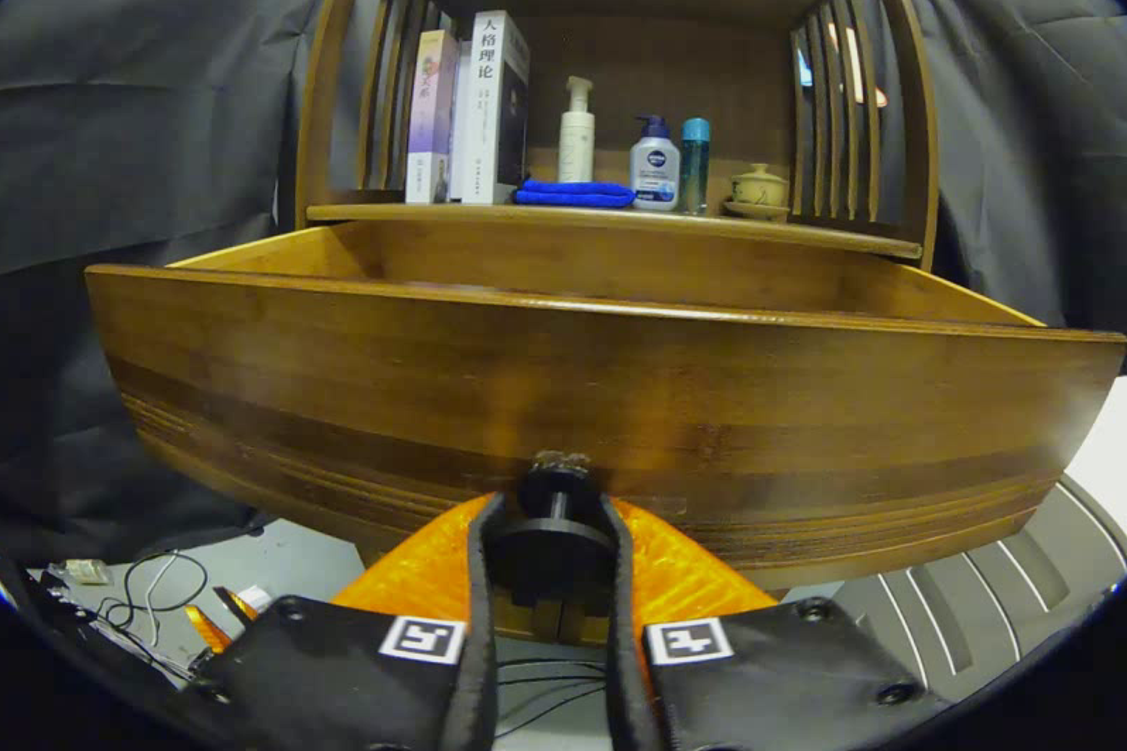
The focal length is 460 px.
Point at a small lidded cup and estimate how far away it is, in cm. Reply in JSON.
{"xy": [759, 189], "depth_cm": 52.9}
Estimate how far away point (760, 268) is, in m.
0.391
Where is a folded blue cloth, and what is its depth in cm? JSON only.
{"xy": [574, 189], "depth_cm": 50.1}
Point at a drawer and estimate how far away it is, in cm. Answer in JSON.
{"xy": [607, 398], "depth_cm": 14.1}
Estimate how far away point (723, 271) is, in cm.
39.5
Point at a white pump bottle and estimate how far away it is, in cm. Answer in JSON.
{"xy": [576, 130], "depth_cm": 53.3}
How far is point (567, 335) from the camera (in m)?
0.135
